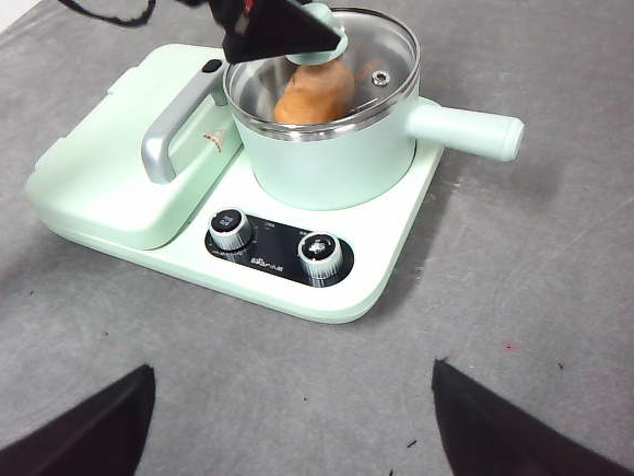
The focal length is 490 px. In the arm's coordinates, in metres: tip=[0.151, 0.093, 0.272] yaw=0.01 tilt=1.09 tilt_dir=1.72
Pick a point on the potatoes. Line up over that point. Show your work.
Potatoes: at (314, 92)
Going straight down, the gripper lands: below the image
Gap right in the image ~ -0.011 m
Gap up in the image ~ 0.294 m
Image right, in the arm's axes = (cos(yaw), sin(yaw)) = (cos(0.01), sin(0.01)) = (1.000, 0.010)
Image up, in the arm's axes = (-sin(yaw), cos(yaw)) = (-0.010, 1.000)
Move = gap right * image right + gap up * image up = -0.011 * (1.000, 0.010) + 0.294 * (-0.010, 1.000) = (-0.014, 0.294) m
Target = tip + move = (0.151, 0.093) + (-0.014, 0.294) = (0.137, 0.387) m
Length of the move = sqrt((-0.014)**2 + 0.294**2) = 0.294 m
Lined up to begin with (within 0.02 m)? 0.294 >= 0.02, so no
